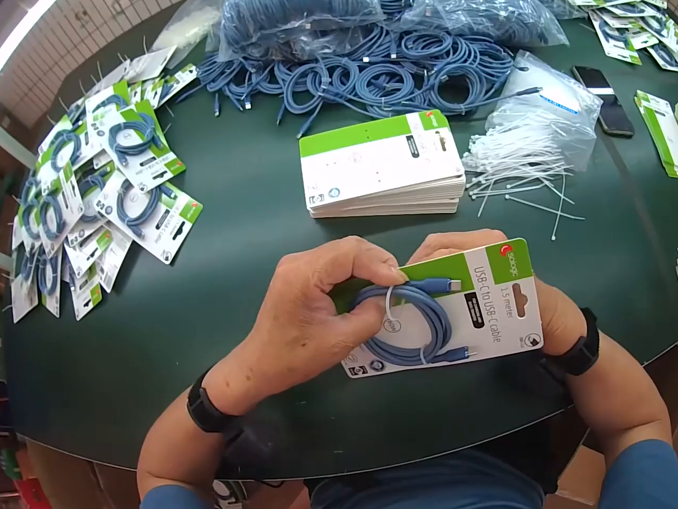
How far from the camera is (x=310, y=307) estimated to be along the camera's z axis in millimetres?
208

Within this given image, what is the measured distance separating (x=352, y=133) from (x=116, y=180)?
0.38 m

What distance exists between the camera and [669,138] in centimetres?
32.8

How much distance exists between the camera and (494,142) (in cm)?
36.6

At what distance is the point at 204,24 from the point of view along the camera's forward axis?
0.58 m

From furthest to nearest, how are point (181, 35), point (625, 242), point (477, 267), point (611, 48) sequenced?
point (181, 35)
point (611, 48)
point (625, 242)
point (477, 267)

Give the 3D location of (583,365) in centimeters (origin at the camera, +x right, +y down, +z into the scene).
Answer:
(22.0, 10.6, 22.2)

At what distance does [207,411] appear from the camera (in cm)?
23.5

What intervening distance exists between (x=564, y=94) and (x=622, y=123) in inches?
5.11

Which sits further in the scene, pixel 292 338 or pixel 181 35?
pixel 181 35

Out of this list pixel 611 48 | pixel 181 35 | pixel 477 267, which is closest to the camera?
pixel 477 267

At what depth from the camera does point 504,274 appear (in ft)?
0.67

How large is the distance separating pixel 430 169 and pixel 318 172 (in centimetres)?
12.7

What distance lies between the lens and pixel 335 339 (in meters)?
0.21

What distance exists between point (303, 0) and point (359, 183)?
287mm

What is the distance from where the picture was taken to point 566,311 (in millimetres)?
231

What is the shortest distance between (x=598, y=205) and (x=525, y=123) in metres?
0.15

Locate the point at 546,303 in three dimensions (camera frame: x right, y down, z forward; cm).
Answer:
(17.4, 4.3, 23.2)

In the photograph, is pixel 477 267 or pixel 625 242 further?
pixel 625 242

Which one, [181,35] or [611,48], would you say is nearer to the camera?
[611,48]

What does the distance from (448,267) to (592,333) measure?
0.17 m

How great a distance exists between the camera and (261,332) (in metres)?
0.22

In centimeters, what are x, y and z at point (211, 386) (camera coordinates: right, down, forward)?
(-10.8, 10.8, 23.8)
